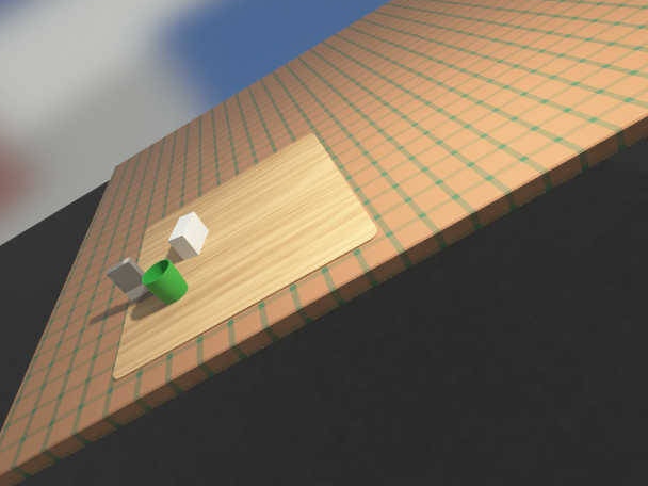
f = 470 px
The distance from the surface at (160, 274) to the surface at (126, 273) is 5cm.
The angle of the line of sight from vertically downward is 57 deg.
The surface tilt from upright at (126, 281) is 0 deg.
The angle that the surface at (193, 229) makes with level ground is 89 deg.
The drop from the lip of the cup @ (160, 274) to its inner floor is 4cm.
